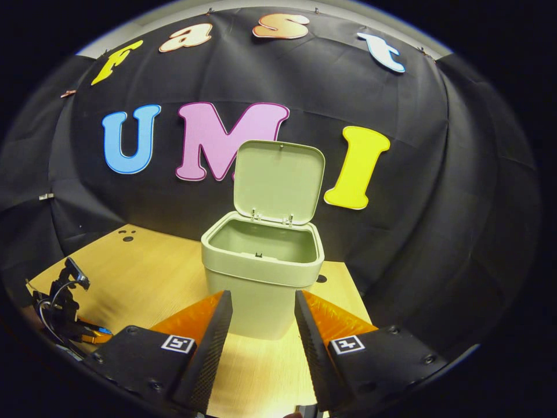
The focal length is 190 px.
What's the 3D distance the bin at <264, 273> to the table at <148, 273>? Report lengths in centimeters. 49.6
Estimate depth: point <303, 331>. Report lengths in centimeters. 9.6
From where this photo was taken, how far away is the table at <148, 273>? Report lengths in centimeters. 47.9
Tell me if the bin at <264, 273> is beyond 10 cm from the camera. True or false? true
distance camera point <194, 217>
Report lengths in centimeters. 65.9
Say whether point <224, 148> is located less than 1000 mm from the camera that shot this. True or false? true
